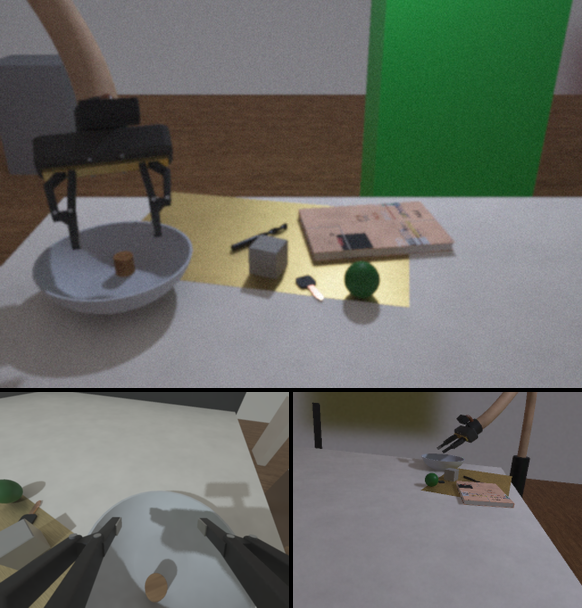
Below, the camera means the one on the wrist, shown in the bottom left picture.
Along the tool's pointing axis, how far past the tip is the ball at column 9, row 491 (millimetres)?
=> 87 millimetres.
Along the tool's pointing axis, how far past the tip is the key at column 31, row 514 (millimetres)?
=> 80 millimetres.
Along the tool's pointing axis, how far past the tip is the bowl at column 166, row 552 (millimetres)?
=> 35 millimetres.
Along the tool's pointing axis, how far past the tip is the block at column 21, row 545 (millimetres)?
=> 14 millimetres.
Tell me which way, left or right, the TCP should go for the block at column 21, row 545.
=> Left.
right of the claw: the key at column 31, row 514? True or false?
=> False.
